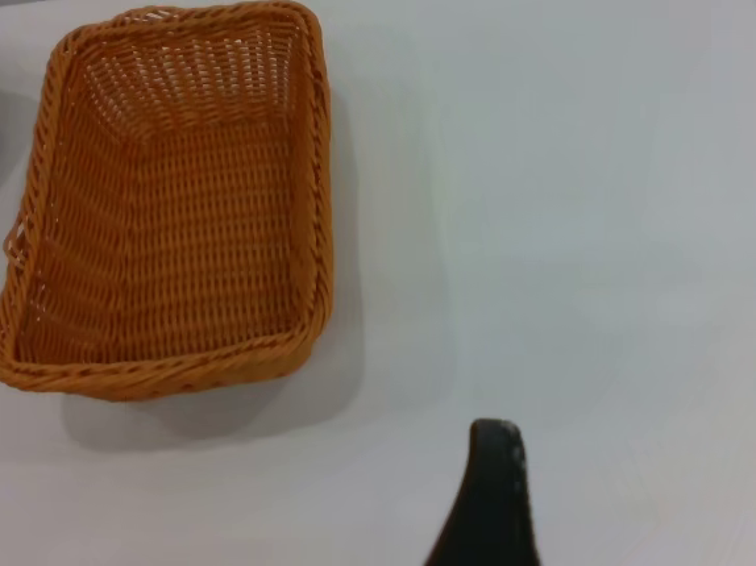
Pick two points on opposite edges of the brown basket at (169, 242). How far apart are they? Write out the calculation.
Real span ≈ 19.4 cm
Opposite edges: (21, 204), (329, 197)
Apparent span = √((329 - 21)² + (204 - 197)²) = 308 px
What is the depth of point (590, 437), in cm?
47.2
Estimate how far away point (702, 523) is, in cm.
44.3
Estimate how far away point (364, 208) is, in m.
0.569
